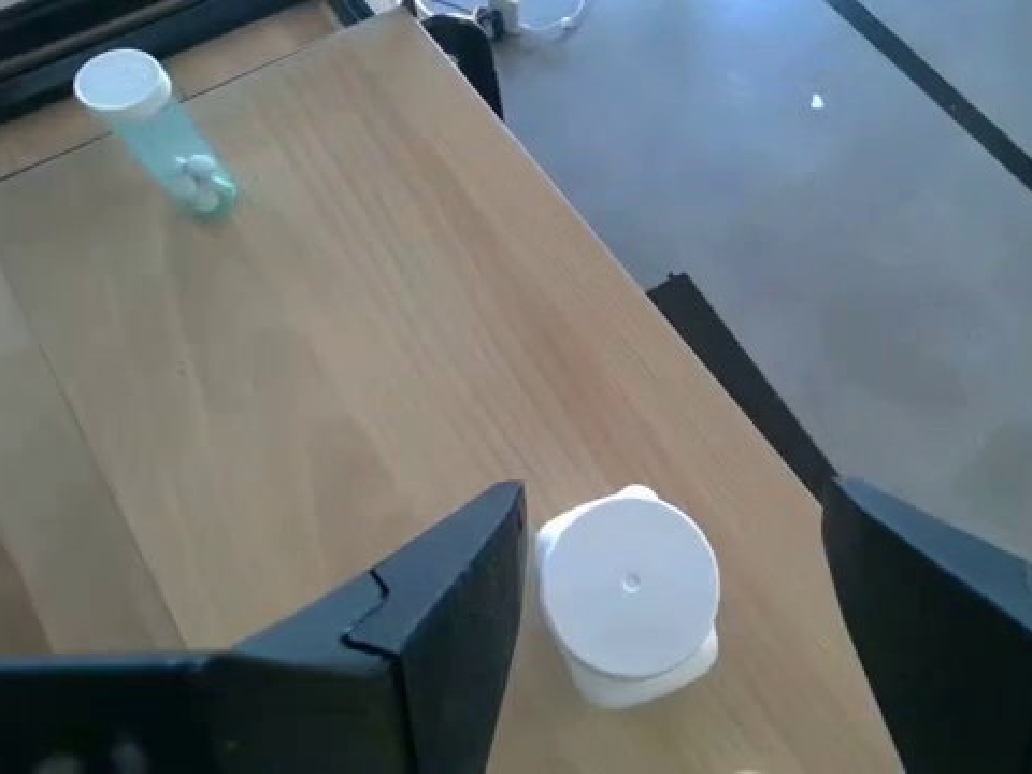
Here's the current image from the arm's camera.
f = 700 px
Q: In a horizontally flipped copy of this photo, which side would the small white-capped bottle at pixel (125, 95) be on compared with the white bottle at pixel (622, 549), right or left?
A: Right
Q: If the white bottle at pixel (622, 549) and the small white-capped bottle at pixel (125, 95) were both pushed rightward across the camera's view, which of the white bottle at pixel (622, 549) or the small white-capped bottle at pixel (125, 95) would be in the lead?
A: The white bottle
